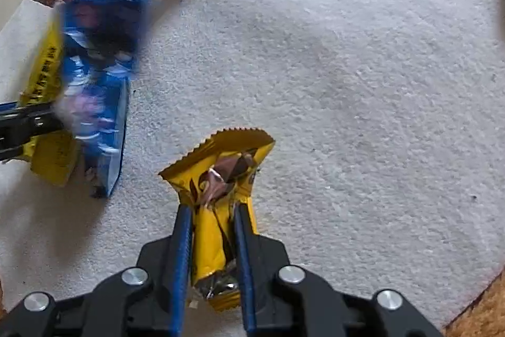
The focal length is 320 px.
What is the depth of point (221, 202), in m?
0.115
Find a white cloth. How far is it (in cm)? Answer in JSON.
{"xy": [428, 117], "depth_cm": 11.6}
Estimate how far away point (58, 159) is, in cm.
17.6
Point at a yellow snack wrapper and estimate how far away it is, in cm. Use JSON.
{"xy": [213, 178], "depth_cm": 11.7}
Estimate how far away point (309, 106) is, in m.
0.144
